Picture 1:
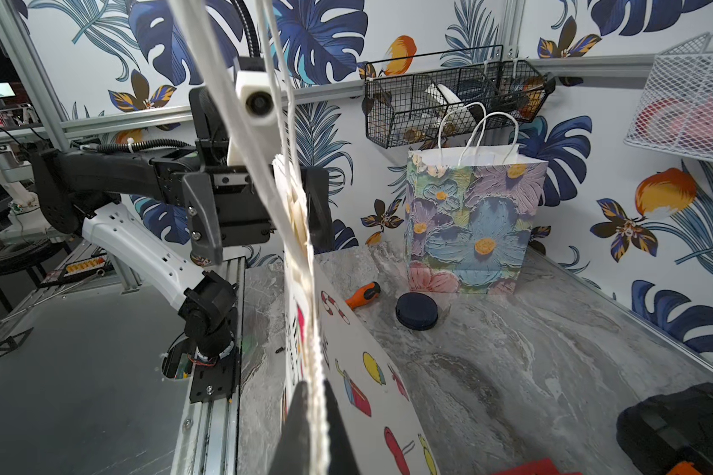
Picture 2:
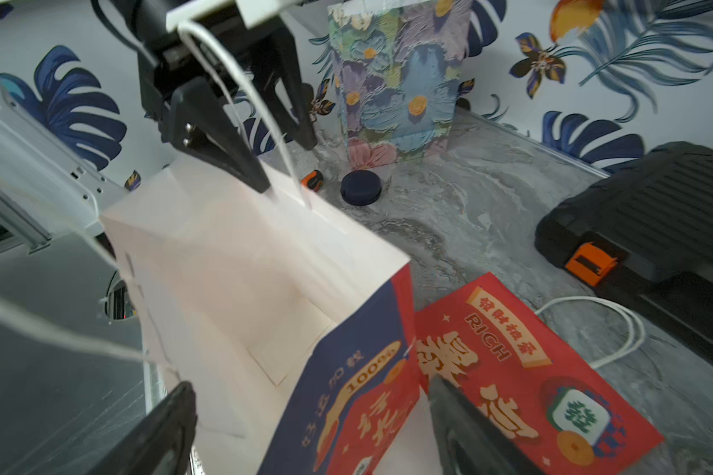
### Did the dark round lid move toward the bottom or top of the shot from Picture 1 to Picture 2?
top

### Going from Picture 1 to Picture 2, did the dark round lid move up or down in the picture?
up

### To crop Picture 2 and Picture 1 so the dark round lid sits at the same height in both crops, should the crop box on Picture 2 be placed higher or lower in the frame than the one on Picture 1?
higher

